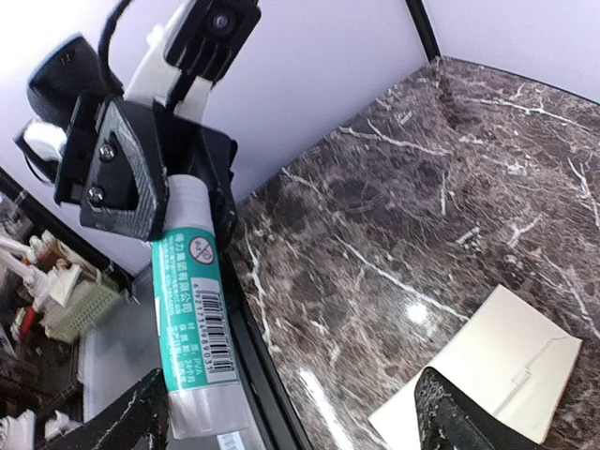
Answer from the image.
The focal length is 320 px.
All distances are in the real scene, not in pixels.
[request] dist the spot at [148, 149] to the spot at [294, 306]?
[reply] ~0.391 metres
[request] How far is it from the spot at [61, 229] over to the spot at [207, 206]?
[reply] ~0.701 metres
[request] Going by depth from the camera, is the spot at [35, 389] the nearer one relative to the spot at [294, 306]? True or false?
[reply] False
[request] From the camera, how far is the spot at [197, 224]?
[reply] ~0.103 metres
[request] Tell me by how much the spot at [61, 229] is farther from the camera than the spot at [207, 206].
[reply] ~0.494 metres
[request] Please report the distance between the lens and the spot at [104, 60].
[reply] ~0.179 metres
